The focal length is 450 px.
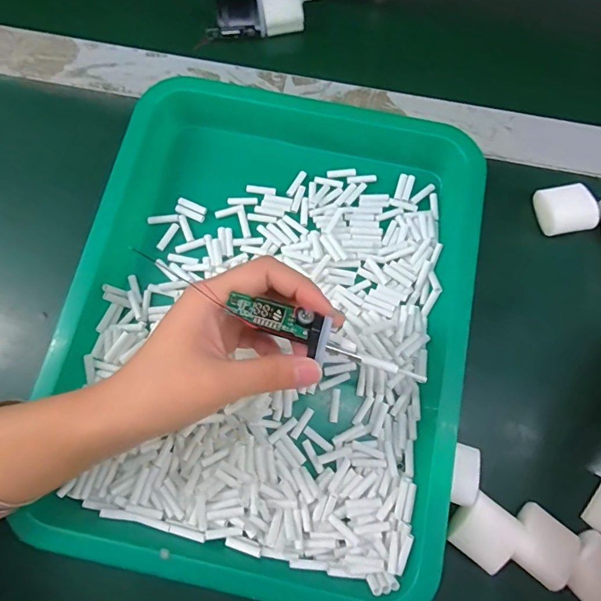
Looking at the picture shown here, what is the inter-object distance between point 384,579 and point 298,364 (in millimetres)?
149

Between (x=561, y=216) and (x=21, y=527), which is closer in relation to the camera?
(x=21, y=527)

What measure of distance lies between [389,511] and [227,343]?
0.146 meters

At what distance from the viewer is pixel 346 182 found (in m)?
0.352

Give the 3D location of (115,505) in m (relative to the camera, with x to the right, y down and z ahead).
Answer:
(-0.115, 0.127, 0.281)

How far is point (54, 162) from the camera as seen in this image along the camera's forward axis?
15.84 inches

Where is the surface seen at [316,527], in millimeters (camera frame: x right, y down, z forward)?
(10, 141, 282)

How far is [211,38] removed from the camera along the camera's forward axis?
0.398m

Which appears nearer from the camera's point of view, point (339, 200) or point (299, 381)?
point (299, 381)

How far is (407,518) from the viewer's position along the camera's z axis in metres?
0.278

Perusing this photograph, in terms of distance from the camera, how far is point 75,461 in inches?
9.10

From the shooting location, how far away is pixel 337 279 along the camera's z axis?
0.327 m

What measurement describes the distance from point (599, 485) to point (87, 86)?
0.488 metres

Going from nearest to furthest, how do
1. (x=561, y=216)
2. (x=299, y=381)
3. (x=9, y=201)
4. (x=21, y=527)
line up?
(x=299, y=381), (x=21, y=527), (x=561, y=216), (x=9, y=201)

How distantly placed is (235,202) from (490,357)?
0.220 meters

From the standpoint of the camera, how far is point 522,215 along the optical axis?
0.350m

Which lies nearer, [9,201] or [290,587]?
[290,587]

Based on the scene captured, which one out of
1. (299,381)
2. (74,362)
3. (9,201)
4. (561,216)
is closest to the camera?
(299,381)

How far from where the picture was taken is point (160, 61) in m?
0.387

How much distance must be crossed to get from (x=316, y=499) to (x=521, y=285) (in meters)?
0.212

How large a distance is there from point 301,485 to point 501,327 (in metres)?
0.180

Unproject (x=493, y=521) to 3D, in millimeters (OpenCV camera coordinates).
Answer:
(118, 135, 279)

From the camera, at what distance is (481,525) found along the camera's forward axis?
0.915 feet
